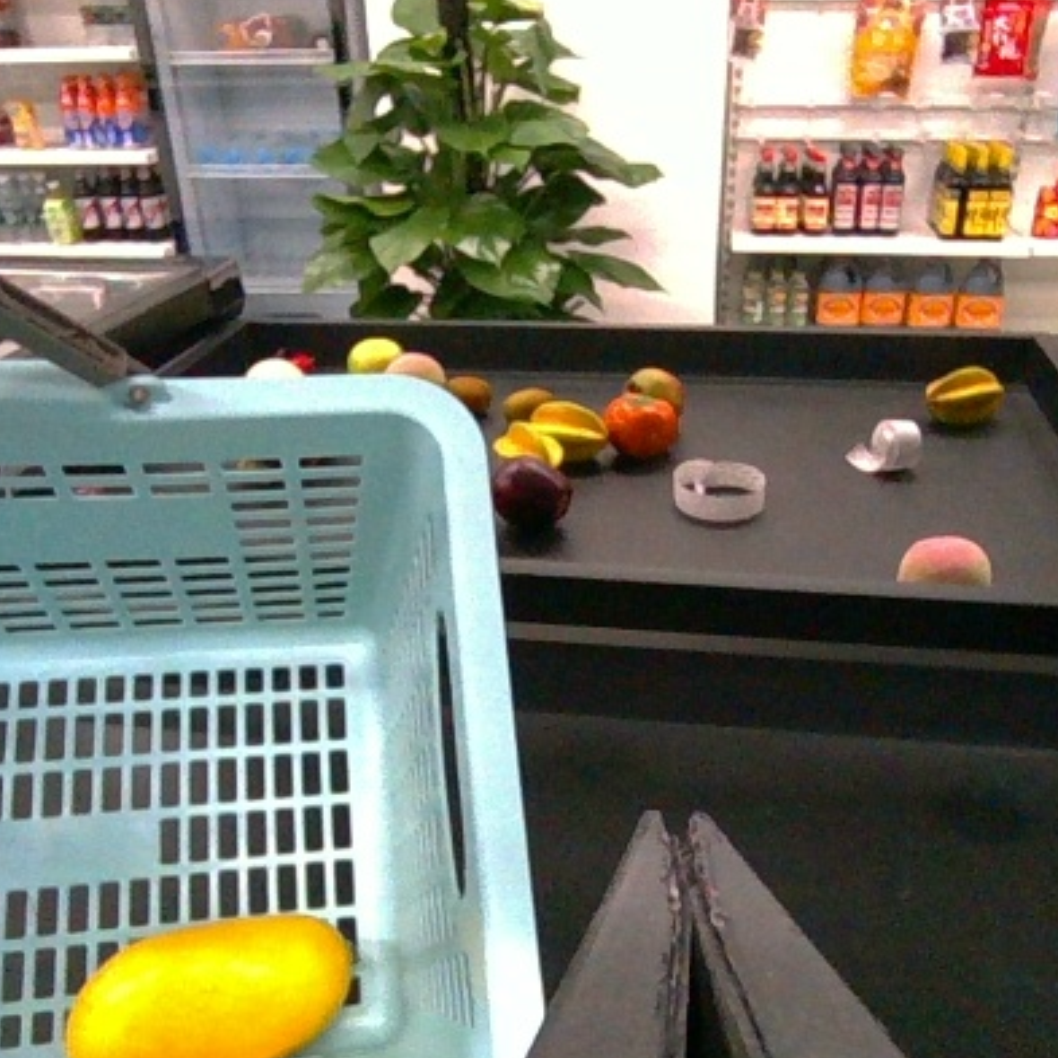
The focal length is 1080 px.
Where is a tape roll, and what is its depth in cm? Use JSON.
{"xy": [720, 488], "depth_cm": 116.3}
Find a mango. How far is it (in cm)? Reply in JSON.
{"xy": [211, 1000], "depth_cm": 44.8}
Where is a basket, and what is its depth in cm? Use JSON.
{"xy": [106, 639], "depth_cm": 53.7}
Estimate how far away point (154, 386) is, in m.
0.382
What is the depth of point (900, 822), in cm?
74.0
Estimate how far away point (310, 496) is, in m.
0.445
